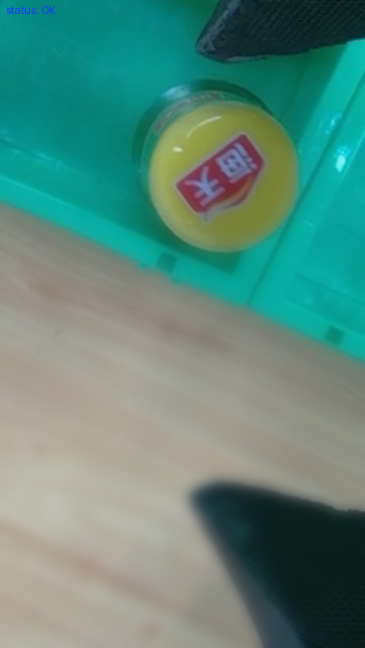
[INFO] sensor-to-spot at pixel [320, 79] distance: 0.268 metres.
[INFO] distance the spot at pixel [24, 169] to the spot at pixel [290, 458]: 0.203 metres.
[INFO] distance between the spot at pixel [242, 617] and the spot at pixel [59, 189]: 0.264 metres.
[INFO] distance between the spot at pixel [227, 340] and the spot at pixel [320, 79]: 0.145 metres.
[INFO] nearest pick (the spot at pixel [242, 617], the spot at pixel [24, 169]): The spot at pixel [24, 169].
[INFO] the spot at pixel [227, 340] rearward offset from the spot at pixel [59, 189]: 0.083 metres.
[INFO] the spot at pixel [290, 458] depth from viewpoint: 0.387 metres.
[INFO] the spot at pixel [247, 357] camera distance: 0.372 metres.
